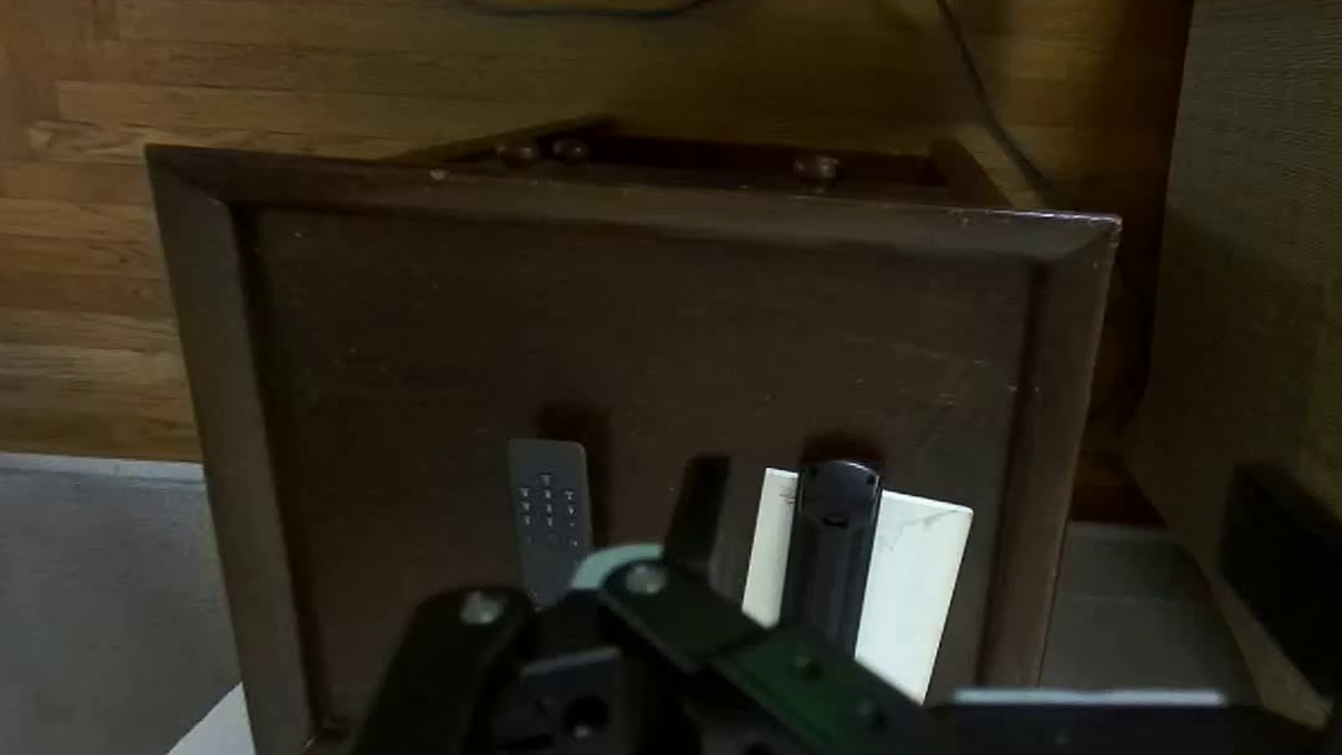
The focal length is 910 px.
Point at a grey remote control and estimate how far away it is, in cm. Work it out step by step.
Pixel: (550, 490)
Endpoints: (515, 524), (589, 516)
Apparent size = sqrt((589 - 515)**2 + (524 - 516)**2) = 74 px
Actual size ~ 4.6 cm
Depth = focal length * actual size / apparent size = 910 * 4.6 / 74 = 56.6 cm
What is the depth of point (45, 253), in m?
1.301
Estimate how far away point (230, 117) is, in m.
1.198
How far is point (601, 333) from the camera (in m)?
0.523
